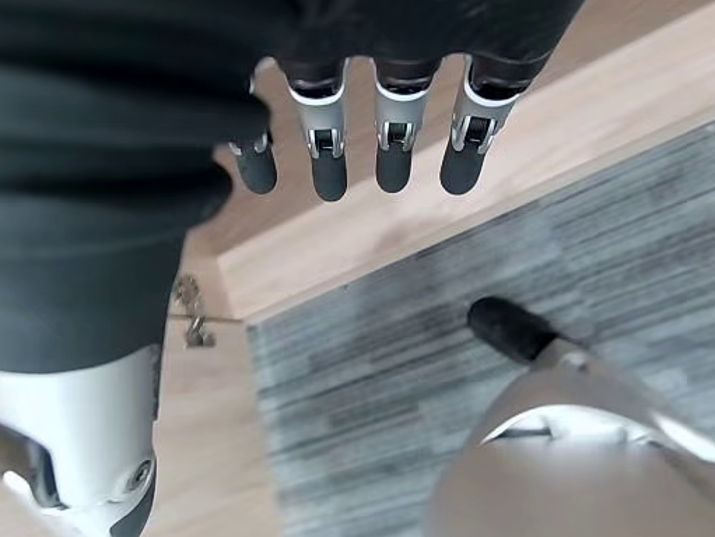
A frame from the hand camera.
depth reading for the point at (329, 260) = 66cm
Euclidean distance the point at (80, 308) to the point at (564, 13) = 9cm
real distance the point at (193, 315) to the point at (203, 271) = 8cm
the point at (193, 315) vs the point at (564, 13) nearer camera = The point at (564, 13)
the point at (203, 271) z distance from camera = 63cm
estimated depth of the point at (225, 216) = 71cm
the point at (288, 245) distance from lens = 68cm
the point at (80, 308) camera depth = 6cm
